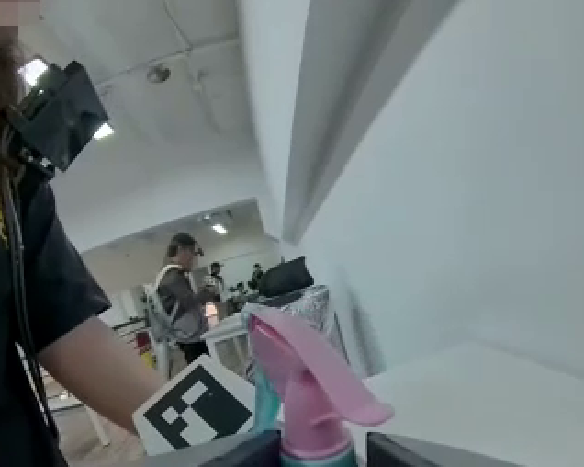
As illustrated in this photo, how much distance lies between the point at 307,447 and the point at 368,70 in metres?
0.76

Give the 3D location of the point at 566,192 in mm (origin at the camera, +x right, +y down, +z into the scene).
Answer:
(309, -65, 235)

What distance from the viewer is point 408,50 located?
468mm

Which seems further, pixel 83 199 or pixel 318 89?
pixel 83 199

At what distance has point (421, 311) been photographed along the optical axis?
0.66 meters

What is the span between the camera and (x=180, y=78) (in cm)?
262.5

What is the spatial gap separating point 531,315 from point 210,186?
366.6cm

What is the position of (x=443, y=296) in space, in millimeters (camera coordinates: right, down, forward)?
(332, 130, 541)

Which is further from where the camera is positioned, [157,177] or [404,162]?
[157,177]

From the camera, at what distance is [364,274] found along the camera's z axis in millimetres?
1084

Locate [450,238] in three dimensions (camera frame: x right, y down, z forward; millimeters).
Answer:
(302, -1, 483)

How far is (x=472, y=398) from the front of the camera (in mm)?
279

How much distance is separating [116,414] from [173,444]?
164mm

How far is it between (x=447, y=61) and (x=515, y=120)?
0.525ft

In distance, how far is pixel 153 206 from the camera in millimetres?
3520

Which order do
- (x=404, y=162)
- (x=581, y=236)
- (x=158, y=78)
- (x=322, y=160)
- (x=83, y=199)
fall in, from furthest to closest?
(x=83, y=199)
(x=158, y=78)
(x=322, y=160)
(x=404, y=162)
(x=581, y=236)

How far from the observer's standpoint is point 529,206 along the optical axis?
294 mm

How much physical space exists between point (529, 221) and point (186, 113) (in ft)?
11.78

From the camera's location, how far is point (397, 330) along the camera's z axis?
0.86 metres

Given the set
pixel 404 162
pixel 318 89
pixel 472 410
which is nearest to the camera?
pixel 472 410

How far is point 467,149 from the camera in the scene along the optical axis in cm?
39.4

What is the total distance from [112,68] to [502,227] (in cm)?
300.4

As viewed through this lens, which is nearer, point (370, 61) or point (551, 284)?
point (551, 284)
